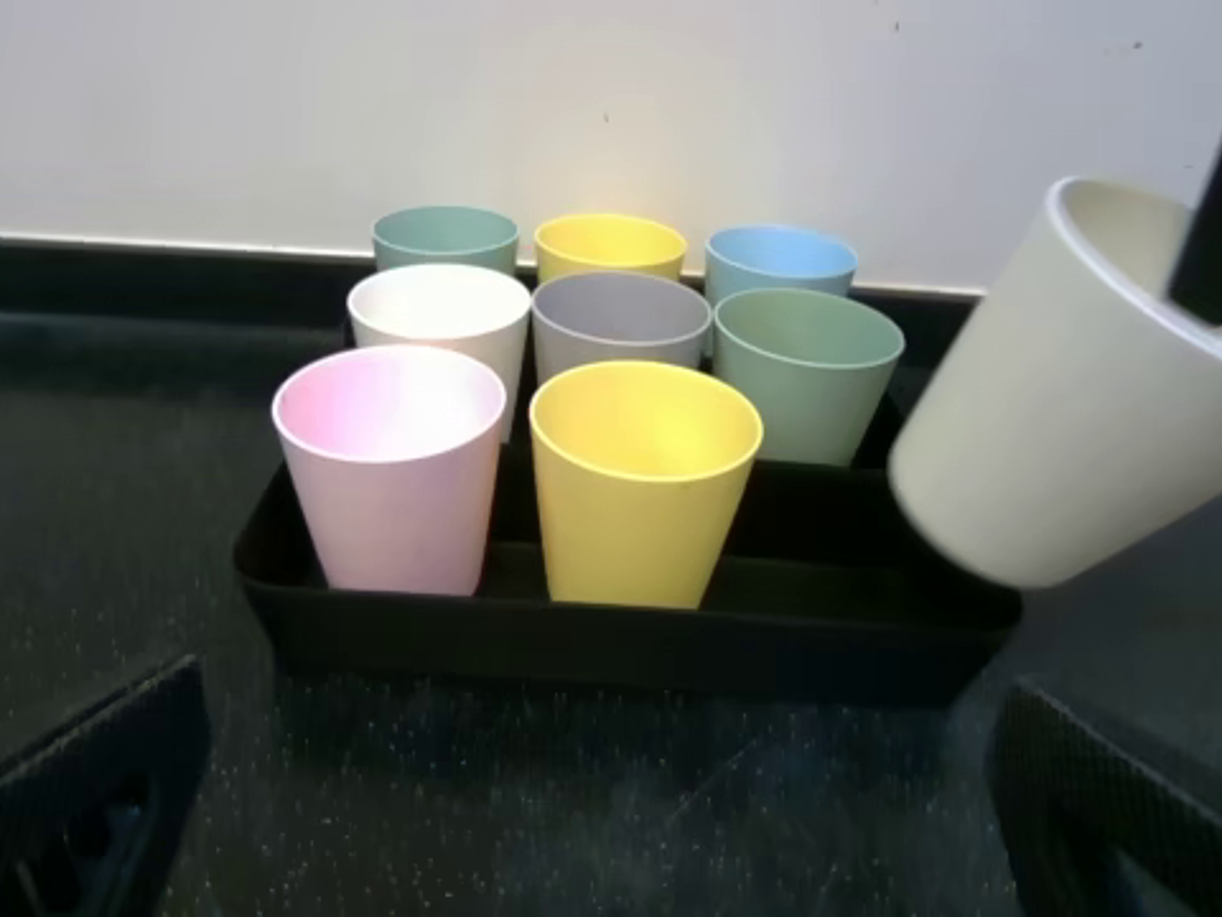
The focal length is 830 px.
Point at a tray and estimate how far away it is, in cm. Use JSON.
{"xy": [785, 645], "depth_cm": 26.0}
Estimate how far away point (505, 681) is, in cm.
28.6
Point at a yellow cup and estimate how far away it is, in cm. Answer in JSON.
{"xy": [650, 431], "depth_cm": 30.8}
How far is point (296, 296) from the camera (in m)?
0.491
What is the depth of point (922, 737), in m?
0.274
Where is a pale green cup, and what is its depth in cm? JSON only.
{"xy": [772, 365], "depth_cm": 32.8}
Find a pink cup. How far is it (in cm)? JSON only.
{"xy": [388, 411], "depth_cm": 29.3}
